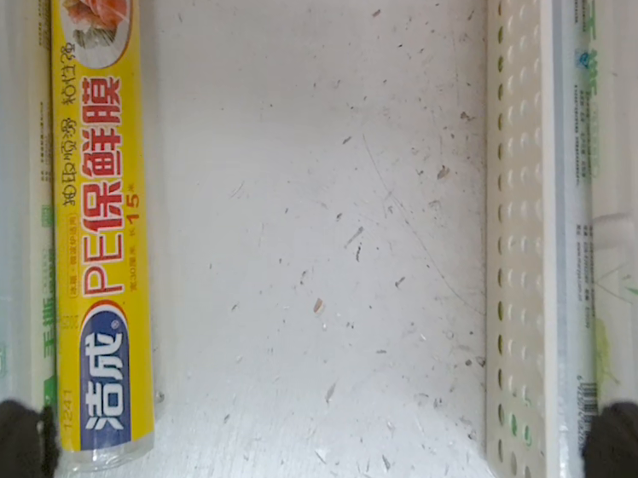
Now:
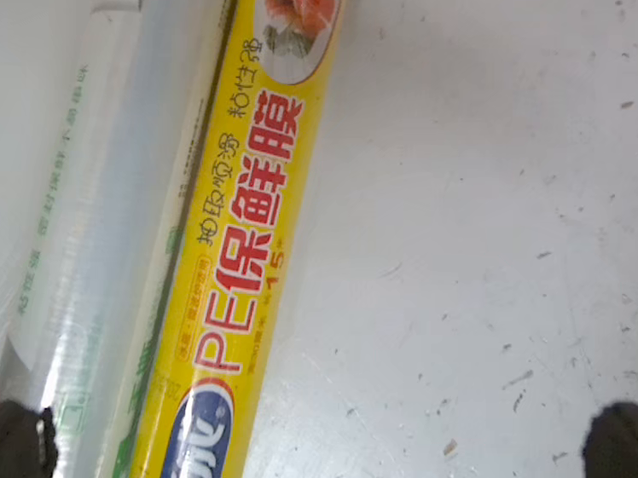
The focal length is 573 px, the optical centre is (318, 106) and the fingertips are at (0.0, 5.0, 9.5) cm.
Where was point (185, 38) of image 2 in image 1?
[12, 58]
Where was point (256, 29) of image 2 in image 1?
[67, 36]
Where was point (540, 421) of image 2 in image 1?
[378, 261]
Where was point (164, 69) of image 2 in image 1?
[0, 85]
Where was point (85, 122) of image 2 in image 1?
out of view
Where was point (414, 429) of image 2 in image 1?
[286, 301]
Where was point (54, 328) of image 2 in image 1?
out of view
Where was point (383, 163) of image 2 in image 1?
[207, 112]
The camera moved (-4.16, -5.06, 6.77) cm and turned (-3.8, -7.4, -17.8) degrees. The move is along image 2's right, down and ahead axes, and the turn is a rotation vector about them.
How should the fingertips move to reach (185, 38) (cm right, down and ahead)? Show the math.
Same point in image 1: (12, 58)
Lens distortion: small
Corrected for the turn = (12, 58) rotated by (3.8, 7.4, 17.8) degrees = (130, -53)
Shift in y = -53 - 38 = -91 px
Pixels from centre = -53 - 106 = -159 px
Depth = (focal length * move down - pixels from centre * move ahead) / shift = (573 * (-5.06) - (-159) * 6.77) / (-91) = (-2899.38 - (-1076.43)) / (-91) = -1822.95 / (-91) = 20.0 cm
Right of the camera: about -4.7 cm
Down from the camera: about -2.2 cm
From the fingertips = (right, down, depth) - fingertips = (-4.7, -2.2, 20.0) - (0.0, 5.0, 9.5) = (-4.7, -7.2, 10.5) cm
If I closed now, would that point be between the fingertips? no
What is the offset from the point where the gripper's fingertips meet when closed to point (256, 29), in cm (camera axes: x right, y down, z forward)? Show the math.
Same point in image 1: (67, 36)
Lens distortion: small
Corrected for the turn = (67, 36) rotated by (3.8, 7.4, 17.8) degrees = (185, -59)
Shift in y = -59 - 29 = -88 px
Pixels from centre = -59 - 106 = -165 px
Depth = (focal length * move down - pixels from centre * move ahead) / shift = (573 * (-5.06) - (-165) * 6.77) / (-88) = (-2899.38 - (-1117.05)) / (-88) = -1782.33 / (-88) = 20.3 cm
Right of the camera: about -2.2 cm
Down from the camera: about -2.5 cm
From the fingertips = (right, down, depth) - fingertips = (-2.2, -2.5, 20.3) - (0.0, 5.0, 9.5) = (-2.2, -7.5, 10.8) cm
If I closed now, would that point be between the fingertips? no
